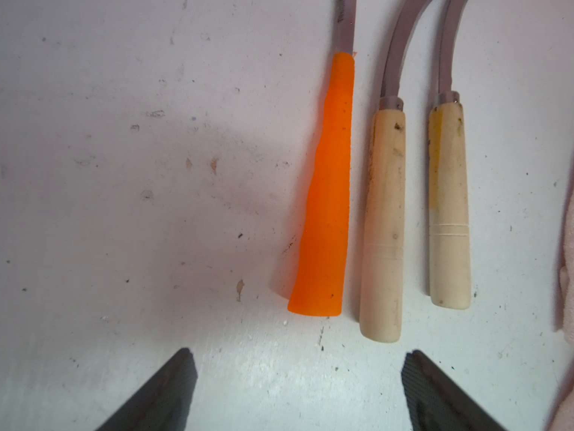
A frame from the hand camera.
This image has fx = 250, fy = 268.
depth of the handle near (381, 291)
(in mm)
142 millimetres

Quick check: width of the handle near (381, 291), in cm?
2.2 centimetres

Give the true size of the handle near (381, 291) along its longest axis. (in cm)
12.6 centimetres

